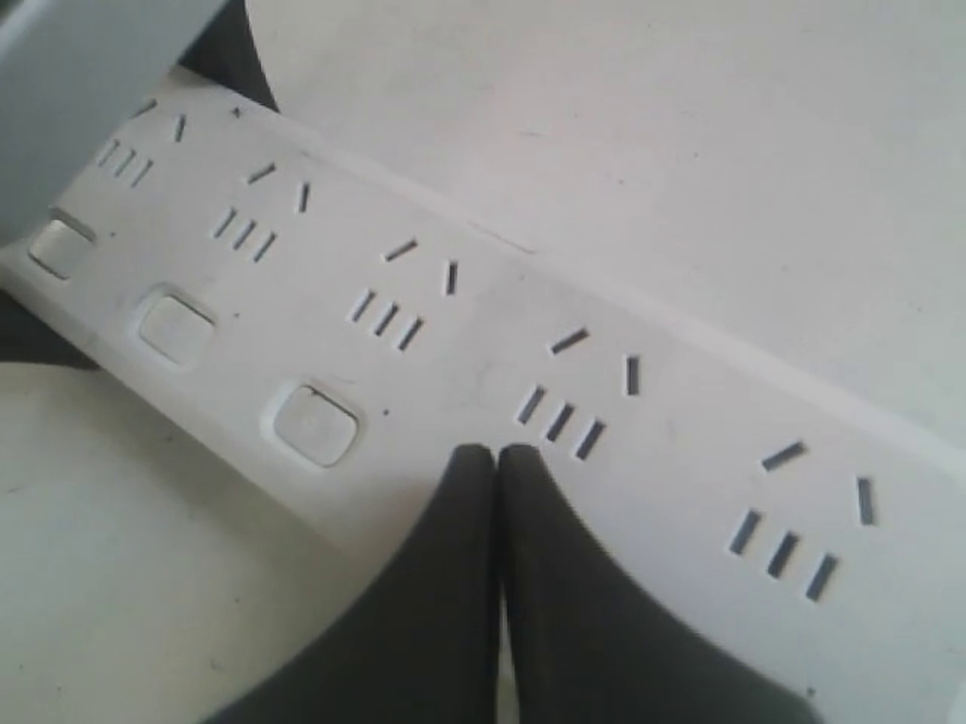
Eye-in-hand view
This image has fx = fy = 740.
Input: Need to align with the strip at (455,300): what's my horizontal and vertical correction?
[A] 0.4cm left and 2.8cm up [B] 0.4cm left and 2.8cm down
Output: [A] 0.4cm left and 2.8cm up
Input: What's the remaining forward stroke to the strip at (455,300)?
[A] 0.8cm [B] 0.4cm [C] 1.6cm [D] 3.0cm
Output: [D] 3.0cm
